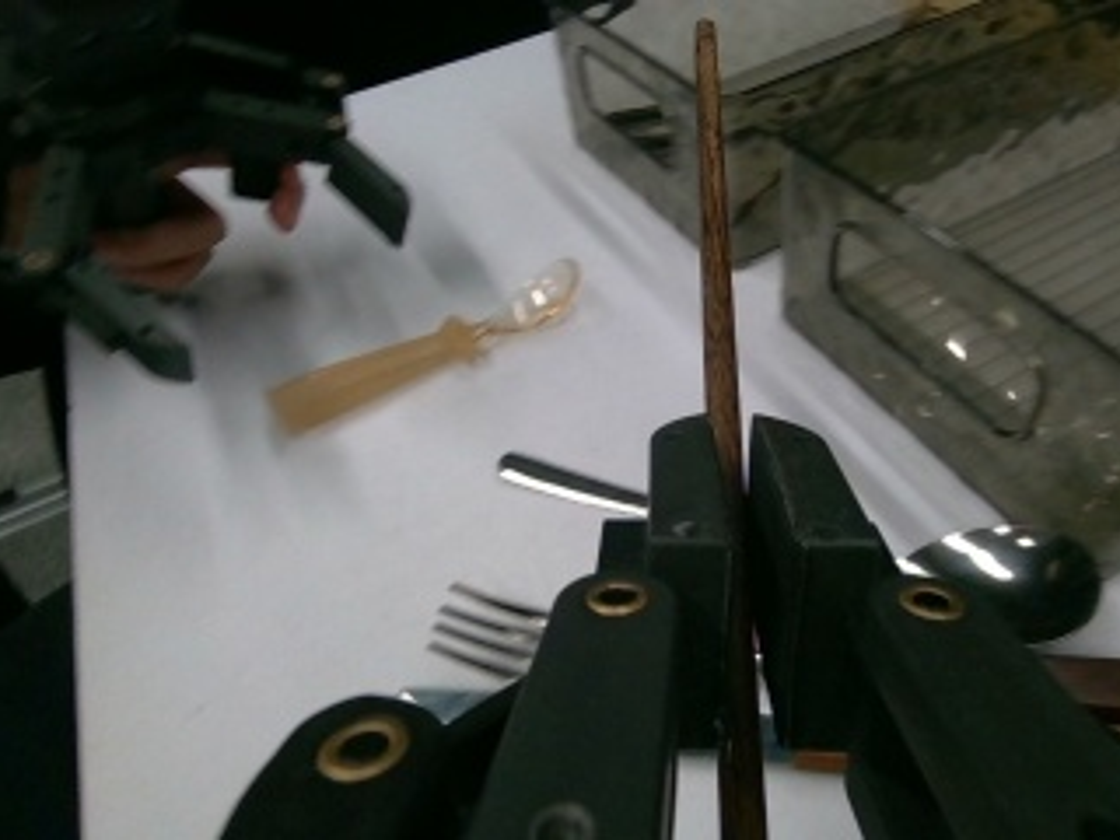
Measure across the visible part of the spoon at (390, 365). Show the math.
Actual span ≈ 12.6 cm
Edges: (276, 416), (580, 281)
Span in pixels = √((580 − 276)² + (416 − 281)²) = 333 px
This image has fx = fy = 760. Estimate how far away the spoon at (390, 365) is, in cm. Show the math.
Distance from the camera = focal length × actual span ÷ span in pixels = 760 × 12.6 ÷ 333 = 28.8 cm
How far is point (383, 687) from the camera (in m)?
0.214
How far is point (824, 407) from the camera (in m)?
0.264
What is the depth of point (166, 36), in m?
0.252
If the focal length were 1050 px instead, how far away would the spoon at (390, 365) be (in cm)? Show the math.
Distance from the camera = focal length × actual span ÷ span in pixels = 1050 × 12.6 ÷ 333 = 39.7 cm
